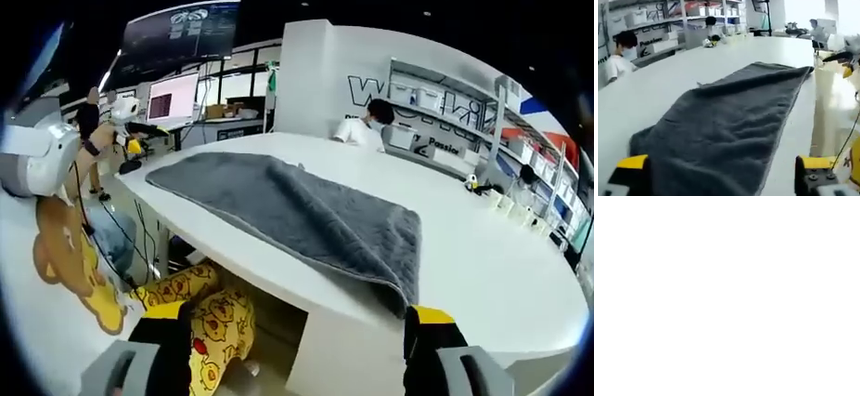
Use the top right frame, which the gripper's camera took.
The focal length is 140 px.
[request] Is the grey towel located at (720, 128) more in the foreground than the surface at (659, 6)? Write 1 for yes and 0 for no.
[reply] 1
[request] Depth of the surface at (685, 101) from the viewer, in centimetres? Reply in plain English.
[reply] Along the camera's viewing axis, the surface at (685, 101) is 41.1 centimetres out.
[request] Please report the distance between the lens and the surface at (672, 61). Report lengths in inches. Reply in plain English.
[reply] The distance between the lens and the surface at (672, 61) is 46.0 inches.
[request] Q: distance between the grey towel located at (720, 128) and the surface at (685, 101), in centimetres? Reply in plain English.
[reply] The direct distance between the grey towel located at (720, 128) and the surface at (685, 101) works out to 16.0 centimetres.
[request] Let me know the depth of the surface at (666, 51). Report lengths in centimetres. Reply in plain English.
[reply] The camera sees the surface at (666, 51) at a depth of 257.6 centimetres.
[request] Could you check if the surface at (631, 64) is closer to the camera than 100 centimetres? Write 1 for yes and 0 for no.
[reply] 0
